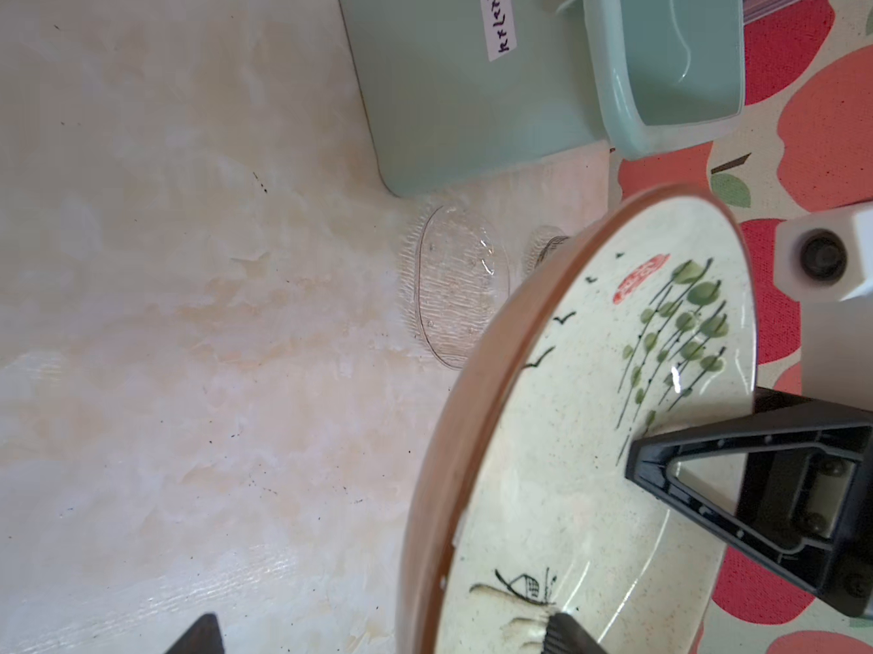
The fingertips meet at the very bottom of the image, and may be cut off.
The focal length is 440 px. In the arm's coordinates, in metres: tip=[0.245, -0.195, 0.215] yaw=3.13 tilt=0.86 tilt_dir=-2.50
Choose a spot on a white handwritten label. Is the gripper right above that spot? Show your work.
White handwritten label: at (497, 47)
Going straight down, the gripper lands at: (382, 636)
Offset right in the picture ~ 0.159 m
Offset up in the picture ~ 0.238 m
Picture right, in the arm's axes = (cos(yaw), sin(yaw)) = (cos(3.13), sin(3.13)) = (-1.000, 0.012)
Picture up, in the arm's axes = (-sin(yaw), cos(yaw)) = (-0.012, -1.000)
Move = offset right * picture right + offset up * picture up = 0.159 * (-1.000, 0.012) + 0.238 * (-0.012, -1.000) = (-0.162, -0.236) m
Goal = tip + move = (0.245, -0.195) + (-0.162, -0.236) = (0.083, -0.431) m
Length of the move = sqrt((-0.162)**2 + (-0.236)**2) = 0.286 m
Lined up (within 0.02 m)? 0.286 >= 0.02, so no
